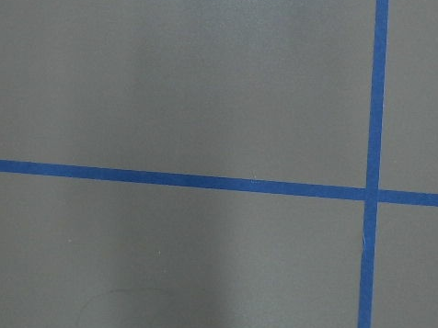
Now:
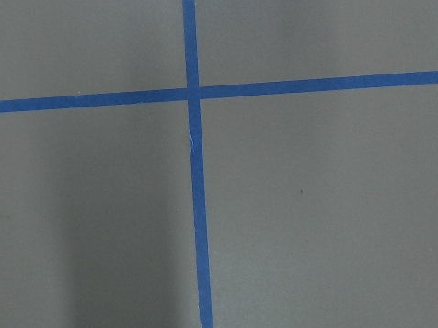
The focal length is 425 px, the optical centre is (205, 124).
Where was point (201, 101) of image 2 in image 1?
[379, 204]
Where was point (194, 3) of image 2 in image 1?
[383, 103]
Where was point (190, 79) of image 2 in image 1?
[369, 180]
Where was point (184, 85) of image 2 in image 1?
[363, 186]
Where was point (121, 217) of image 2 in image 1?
[283, 309]
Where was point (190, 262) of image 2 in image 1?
out of view
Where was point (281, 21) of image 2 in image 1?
out of view
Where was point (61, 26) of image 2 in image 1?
[244, 107]
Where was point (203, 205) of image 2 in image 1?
[369, 310]
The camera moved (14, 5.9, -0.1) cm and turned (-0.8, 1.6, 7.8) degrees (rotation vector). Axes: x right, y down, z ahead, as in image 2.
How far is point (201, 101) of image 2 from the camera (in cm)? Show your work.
Match in image 1: (379, 204)
Lens distortion: small
Corrected for the turn = (379, 204) rotated by (0.8, -1.6, -7.8) degrees = (374, 174)
Parallax in x = 374 - 201 = 173 px
Pixels from centre = 374 - 205 = 169 px
Depth = (focal length * move right - pixels from centre * move ahead) / parallax = (425 * 14 - 169 * (-0.1)) / 173 = (5950 - (-16.9)) / 173 = 5966.9 / 173 = 34.5 cm
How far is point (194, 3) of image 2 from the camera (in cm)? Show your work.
Match in image 1: (383, 103)
Lens distortion: small
Corrected for the turn = (383, 103) rotated by (0.8, -1.6, -7.8) degrees = (365, 74)
Parallax in x = 365 - 194 = 171 px
Pixels from centre = 365 - 205 = 160 px
Depth = (focal length * move right - pixels from centre * move ahead) / parallax = (425 * 14 - 160 * (-0.1)) / 171 = (5950 - (-16)) / 171 = 5966 / 171 = 34.9 cm
